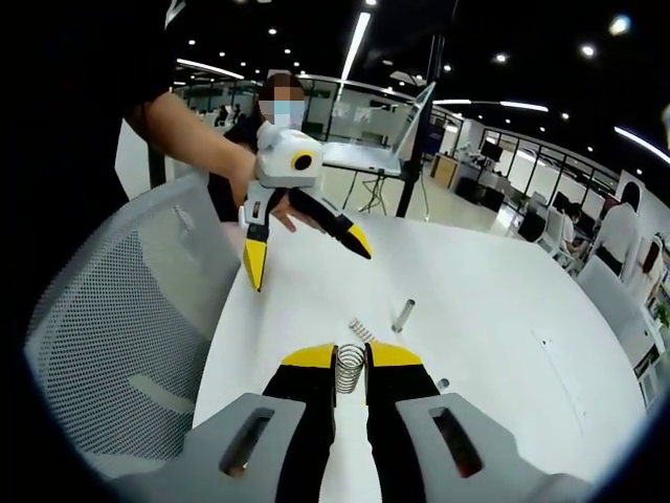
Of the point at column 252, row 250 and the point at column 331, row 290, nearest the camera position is the point at column 252, row 250.
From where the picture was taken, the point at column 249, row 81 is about 152.0 inches away.
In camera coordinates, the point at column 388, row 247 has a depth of 19.7 inches.
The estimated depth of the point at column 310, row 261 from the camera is 15.9 inches.
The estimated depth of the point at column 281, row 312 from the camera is 11.5 inches.
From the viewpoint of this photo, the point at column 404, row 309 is 10.8 inches away.
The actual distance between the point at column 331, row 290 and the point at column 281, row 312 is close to 3.6 inches.
